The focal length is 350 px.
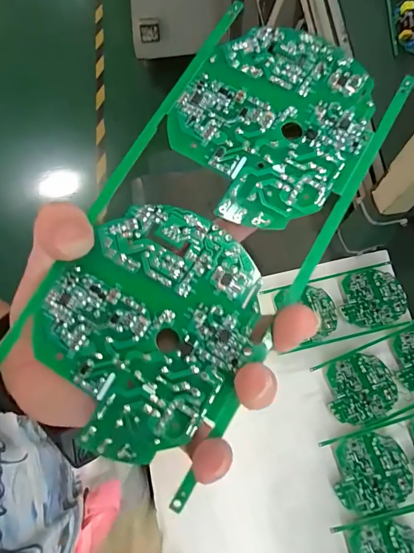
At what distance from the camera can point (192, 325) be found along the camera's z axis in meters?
0.143

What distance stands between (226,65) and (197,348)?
0.129 metres

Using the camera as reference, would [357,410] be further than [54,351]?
Yes

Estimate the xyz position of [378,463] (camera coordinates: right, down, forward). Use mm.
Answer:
(216, 233, 472)

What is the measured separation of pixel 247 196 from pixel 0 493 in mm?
300

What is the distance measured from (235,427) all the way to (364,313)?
249mm

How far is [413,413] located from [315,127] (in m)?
0.474

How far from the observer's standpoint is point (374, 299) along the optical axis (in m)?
0.536

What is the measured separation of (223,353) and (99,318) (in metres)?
0.052

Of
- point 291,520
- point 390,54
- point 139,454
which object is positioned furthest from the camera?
point 390,54

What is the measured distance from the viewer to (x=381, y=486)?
466mm

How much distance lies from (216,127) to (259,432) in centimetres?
46.6

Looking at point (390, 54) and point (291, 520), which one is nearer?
point (291, 520)

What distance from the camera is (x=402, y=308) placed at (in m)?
0.531

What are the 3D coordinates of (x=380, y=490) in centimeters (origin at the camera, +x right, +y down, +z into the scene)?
(21.3, 26.0, 46.5)

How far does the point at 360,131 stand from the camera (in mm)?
151

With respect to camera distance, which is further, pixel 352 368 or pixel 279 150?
pixel 352 368

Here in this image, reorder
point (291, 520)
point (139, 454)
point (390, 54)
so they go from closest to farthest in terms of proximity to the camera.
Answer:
1. point (139, 454)
2. point (291, 520)
3. point (390, 54)

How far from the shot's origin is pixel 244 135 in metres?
0.151

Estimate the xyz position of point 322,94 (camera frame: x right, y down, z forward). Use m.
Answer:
(0.052, -0.083, 0.154)

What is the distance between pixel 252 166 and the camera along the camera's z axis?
150 mm

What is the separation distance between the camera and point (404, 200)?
41.0 cm

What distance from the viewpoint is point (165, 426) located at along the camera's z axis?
0.141 metres
